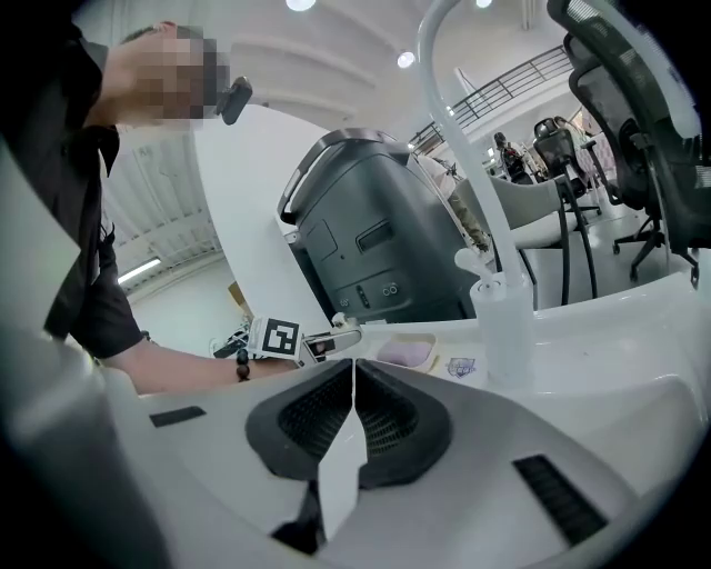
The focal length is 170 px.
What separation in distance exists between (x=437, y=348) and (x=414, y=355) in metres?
0.035

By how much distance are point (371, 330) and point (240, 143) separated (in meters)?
1.015

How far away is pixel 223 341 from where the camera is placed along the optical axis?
9.689ft

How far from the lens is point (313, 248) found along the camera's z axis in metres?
0.648

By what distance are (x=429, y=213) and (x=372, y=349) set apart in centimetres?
39.4

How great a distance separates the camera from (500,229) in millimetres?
102

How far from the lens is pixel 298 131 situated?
1.820 m

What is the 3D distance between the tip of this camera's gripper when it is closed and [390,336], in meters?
0.244

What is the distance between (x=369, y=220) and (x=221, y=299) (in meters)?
4.003

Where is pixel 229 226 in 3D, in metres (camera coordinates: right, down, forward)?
(-0.479, -0.207, 0.532)

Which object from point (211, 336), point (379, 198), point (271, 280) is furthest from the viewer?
point (211, 336)

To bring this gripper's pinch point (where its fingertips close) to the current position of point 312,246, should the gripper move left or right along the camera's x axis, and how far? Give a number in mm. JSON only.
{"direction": "left", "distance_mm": 166}

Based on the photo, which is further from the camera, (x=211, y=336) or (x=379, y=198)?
(x=211, y=336)

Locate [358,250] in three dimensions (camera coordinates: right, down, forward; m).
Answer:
(0.006, -0.091, 0.502)

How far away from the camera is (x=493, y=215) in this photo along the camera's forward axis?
0.101 metres

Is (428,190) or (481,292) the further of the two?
(428,190)

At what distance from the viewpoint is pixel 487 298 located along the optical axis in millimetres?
123

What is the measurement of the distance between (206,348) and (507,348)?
4.411 meters

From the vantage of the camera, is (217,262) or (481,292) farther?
(217,262)

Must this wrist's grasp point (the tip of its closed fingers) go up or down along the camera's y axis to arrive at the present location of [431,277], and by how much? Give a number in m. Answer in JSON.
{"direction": "up", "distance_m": 0.062}

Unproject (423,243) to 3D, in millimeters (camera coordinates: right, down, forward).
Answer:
(174, -95, 410)

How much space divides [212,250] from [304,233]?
3.800 meters

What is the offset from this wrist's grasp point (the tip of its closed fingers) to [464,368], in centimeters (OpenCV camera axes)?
(14.1, 5.5, 6.7)

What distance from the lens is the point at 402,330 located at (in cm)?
31.9

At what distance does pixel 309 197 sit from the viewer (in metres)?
0.552

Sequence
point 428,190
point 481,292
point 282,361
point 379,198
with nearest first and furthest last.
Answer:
point 481,292 → point 282,361 → point 379,198 → point 428,190

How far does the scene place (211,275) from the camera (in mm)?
3020
